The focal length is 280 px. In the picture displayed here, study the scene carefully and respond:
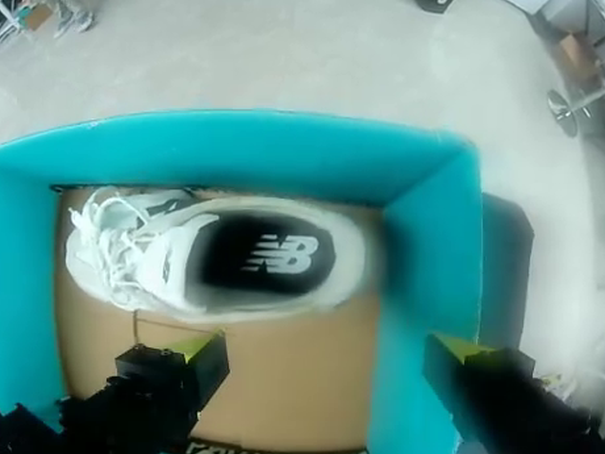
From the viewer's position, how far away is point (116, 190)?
24.7 cm

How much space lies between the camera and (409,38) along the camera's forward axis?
1.11 metres

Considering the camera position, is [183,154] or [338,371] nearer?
[183,154]

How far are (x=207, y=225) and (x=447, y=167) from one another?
13.9 centimetres

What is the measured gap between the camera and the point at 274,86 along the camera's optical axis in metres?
1.05

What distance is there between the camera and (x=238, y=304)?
0.17 meters

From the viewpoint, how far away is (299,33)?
3.584 feet

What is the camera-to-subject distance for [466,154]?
12.1 cm

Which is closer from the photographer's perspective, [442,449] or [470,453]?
[442,449]

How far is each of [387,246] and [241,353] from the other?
0.17 meters

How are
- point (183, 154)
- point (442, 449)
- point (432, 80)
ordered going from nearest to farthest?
1. point (442, 449)
2. point (183, 154)
3. point (432, 80)

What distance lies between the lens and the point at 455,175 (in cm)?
13.1

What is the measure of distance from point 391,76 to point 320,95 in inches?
13.66

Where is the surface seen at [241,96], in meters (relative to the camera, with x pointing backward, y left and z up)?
(-1.039, 0.261, 0.534)

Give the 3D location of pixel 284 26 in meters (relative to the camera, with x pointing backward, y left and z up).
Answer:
(-1.103, 0.112, 0.976)

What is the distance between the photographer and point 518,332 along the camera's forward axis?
26.1 centimetres

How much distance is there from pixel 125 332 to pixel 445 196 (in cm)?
32.0

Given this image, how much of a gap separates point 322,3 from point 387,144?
154.3 centimetres

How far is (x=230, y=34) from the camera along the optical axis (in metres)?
1.09

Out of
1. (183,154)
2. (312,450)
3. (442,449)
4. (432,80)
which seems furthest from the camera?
(432,80)

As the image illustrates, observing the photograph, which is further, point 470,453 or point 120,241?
point 470,453

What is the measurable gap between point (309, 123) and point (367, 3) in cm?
161.7

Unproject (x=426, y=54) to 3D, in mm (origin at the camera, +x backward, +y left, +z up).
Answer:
(-1095, -596, 875)
